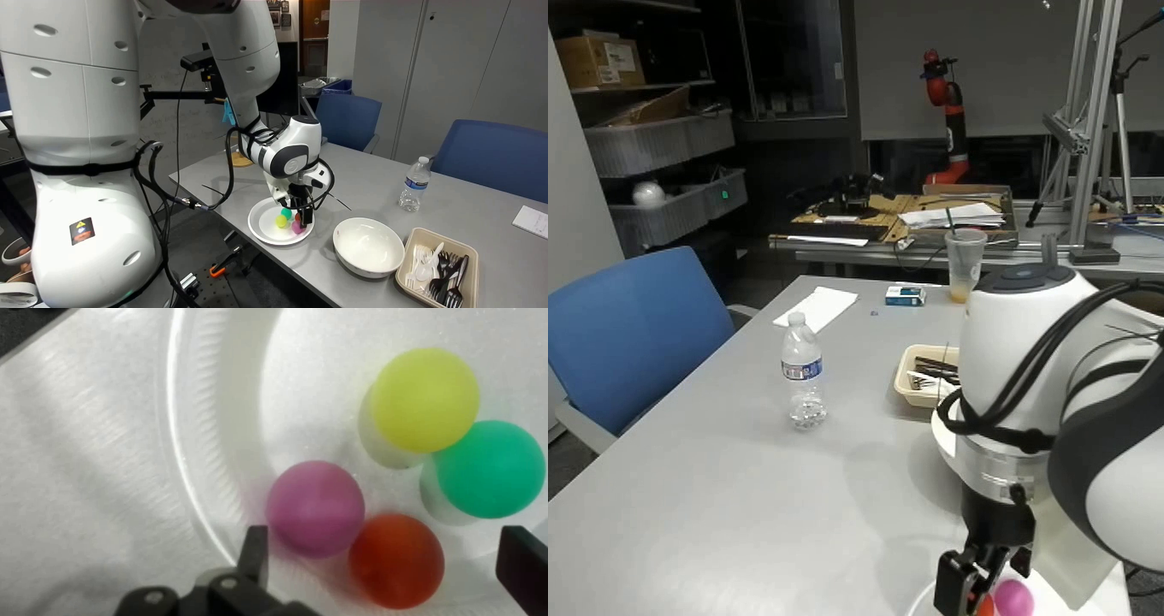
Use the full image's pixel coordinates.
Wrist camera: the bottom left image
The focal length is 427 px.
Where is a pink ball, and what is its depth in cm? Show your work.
Location: (315, 509)
Edges: (274, 483), (358, 534)
Apparent span = √((358 - 274)² + (534 - 483)²) = 98 px
Actual span ≈ 3.8 cm
Distance from the camera = focal length × actual span / apparent span = 427 × 3.8 / 98 = 16.6 cm
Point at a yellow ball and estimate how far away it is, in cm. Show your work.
Location: (426, 399)
Edges: (401, 354), (448, 446)
Apparent span = √((448 - 401)² + (446 - 354)²) = 103 px
Actual span ≈ 3.9 cm
Distance from the camera = focal length × actual span / apparent span = 427 × 3.9 / 103 = 16.2 cm
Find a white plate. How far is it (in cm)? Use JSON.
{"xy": [326, 384], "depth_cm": 18.1}
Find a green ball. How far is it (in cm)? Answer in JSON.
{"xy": [492, 469], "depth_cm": 15.9}
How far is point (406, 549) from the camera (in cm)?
16.5
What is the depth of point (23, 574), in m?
0.20
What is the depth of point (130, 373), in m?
0.18
